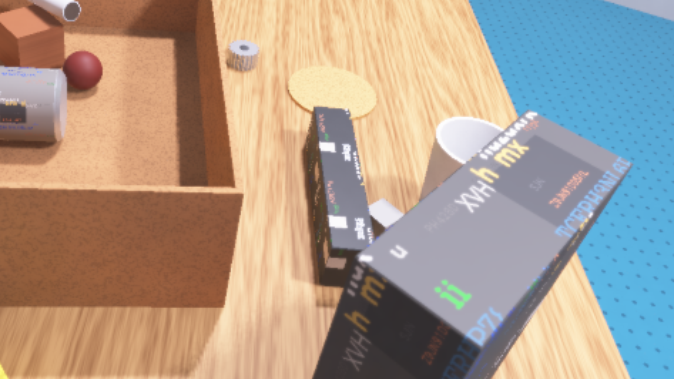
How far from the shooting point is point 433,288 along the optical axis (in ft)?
0.952

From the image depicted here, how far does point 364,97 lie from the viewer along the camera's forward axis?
75.0 centimetres

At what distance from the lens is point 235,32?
0.807 metres

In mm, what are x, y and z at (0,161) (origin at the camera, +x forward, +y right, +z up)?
(562, -296, 24)

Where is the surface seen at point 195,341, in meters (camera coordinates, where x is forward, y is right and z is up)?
(0.484, -0.102, -0.109)

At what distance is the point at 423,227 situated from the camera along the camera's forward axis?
0.316 m

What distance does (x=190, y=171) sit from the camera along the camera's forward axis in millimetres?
606

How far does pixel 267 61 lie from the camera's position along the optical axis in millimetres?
772

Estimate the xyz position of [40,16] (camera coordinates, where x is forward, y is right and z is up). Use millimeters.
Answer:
(651, -302, 177)

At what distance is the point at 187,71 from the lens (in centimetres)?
72.0

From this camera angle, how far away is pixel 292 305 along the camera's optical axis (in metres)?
0.528

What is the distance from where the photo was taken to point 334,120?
0.637 metres
